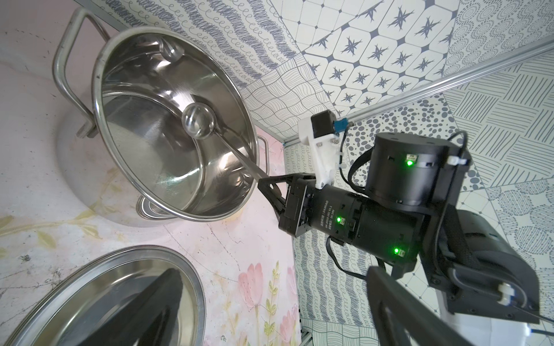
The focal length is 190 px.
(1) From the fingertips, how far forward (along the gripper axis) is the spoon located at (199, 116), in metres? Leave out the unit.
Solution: 0.371
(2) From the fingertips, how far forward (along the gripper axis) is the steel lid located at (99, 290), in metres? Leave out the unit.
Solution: 0.108
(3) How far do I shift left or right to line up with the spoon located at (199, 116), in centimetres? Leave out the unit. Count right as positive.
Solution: -16.3
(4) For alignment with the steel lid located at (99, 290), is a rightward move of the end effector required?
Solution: no
